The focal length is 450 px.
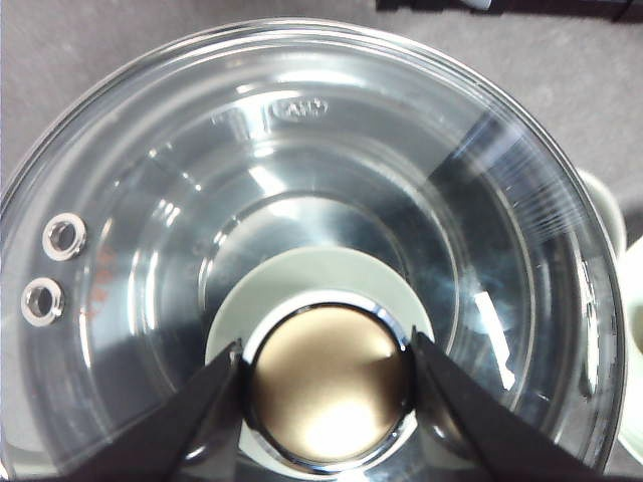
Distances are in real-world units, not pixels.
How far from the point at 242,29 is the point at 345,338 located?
0.124 m

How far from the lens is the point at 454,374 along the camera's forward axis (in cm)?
8.6

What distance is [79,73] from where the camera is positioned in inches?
12.77

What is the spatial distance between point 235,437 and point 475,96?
14.3cm

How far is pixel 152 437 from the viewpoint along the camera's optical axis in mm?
68

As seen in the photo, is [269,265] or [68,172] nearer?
[269,265]

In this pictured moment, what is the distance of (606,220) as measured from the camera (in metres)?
0.233

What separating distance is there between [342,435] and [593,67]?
374mm

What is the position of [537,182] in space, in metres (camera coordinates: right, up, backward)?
(0.077, 0.022, -0.174)

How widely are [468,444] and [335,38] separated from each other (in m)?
0.144

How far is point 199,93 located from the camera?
0.173 m

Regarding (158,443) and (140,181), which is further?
(140,181)

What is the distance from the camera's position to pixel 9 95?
0.321 metres

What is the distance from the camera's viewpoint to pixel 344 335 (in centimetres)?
9.4

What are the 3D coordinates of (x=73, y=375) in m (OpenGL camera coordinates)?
(-0.093, -0.048, -0.164)

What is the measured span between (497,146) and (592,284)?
0.208ft

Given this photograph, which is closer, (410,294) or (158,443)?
(158,443)

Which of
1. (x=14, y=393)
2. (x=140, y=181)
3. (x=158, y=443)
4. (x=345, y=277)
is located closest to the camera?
(x=158, y=443)

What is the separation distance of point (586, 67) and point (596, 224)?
0.246m

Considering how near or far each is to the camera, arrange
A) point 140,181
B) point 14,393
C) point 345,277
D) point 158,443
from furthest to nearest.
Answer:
1. point 140,181
2. point 14,393
3. point 345,277
4. point 158,443

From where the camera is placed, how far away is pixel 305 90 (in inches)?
7.11

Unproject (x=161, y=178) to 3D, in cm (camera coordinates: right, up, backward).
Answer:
(-7.0, 2.5, -18.6)

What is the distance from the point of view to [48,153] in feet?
0.516
